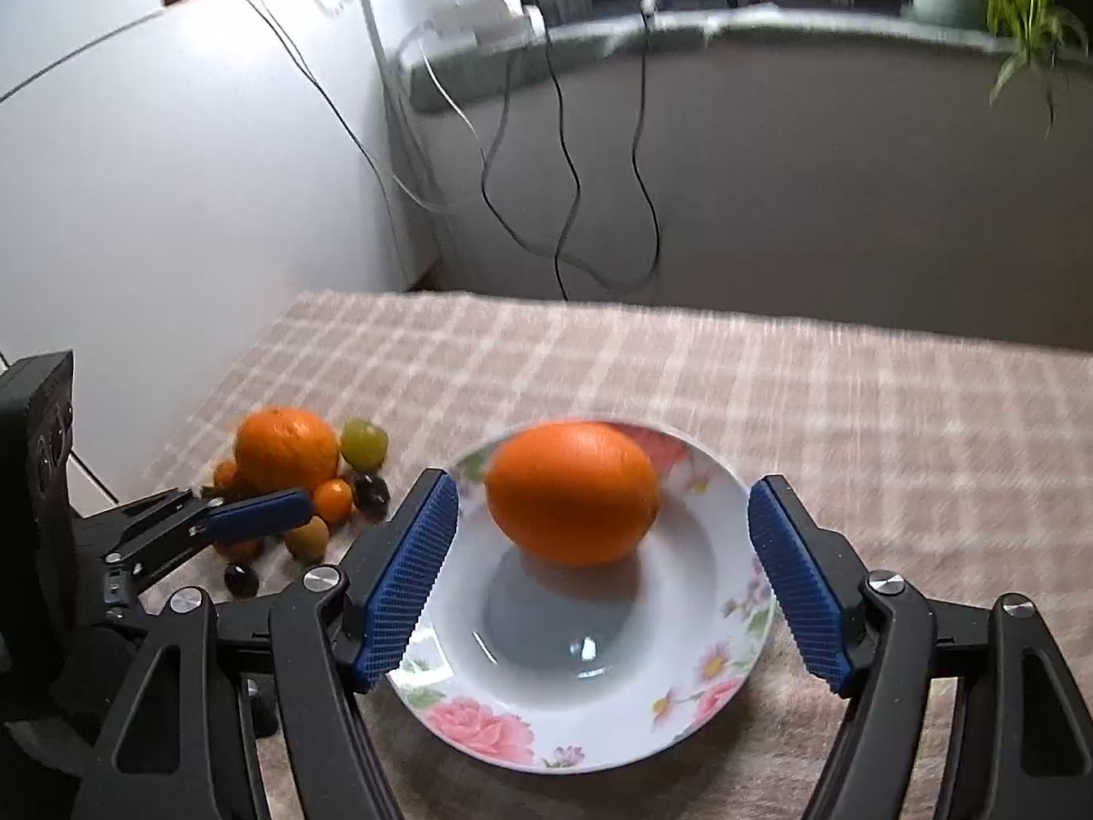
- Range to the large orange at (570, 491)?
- about 19.3 centimeters
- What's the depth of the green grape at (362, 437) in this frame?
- about 29.0 centimeters
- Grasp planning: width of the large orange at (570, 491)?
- about 7.5 centimeters
